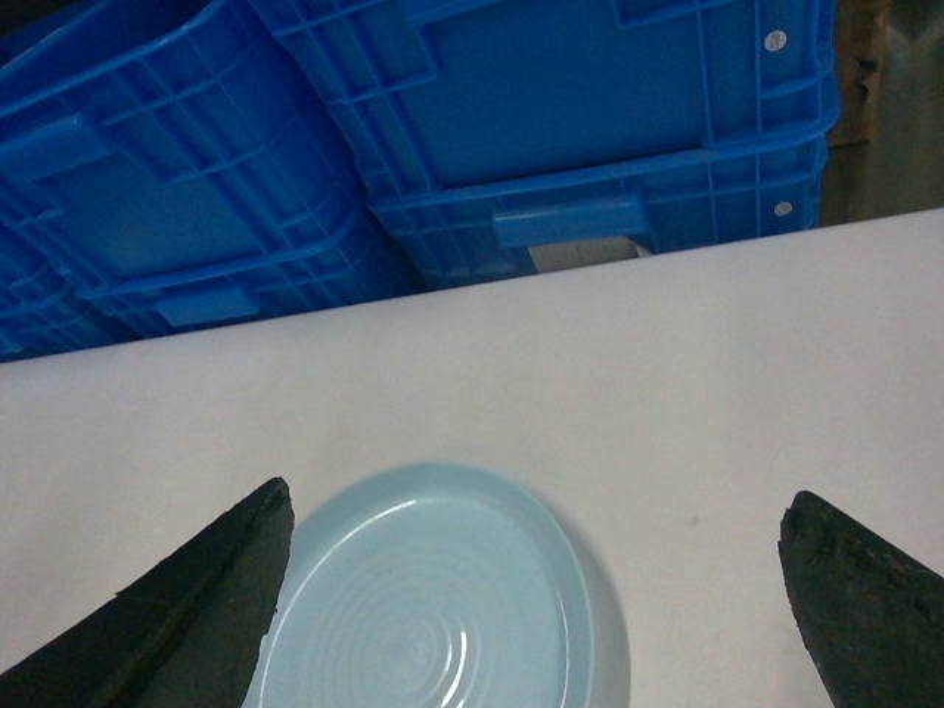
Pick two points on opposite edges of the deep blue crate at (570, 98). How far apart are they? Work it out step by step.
Real size ≈ 30.6 cm
Opposite edges: (323, 98), (831, 98)
Apparent size = 831 − 323 = 508 px
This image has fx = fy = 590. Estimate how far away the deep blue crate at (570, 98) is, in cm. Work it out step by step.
Distance from the camera = focal length × real size ÷ apparent size = 590 × 30.6 ÷ 508 = 35.5 cm
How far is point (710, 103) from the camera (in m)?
0.335
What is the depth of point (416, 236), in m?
0.465
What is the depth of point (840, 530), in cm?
8.6
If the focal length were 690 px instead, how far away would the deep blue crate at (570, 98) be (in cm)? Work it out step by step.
Distance from the camera = focal length × real size ÷ apparent size = 690 × 30.6 ÷ 508 = 41.6 cm
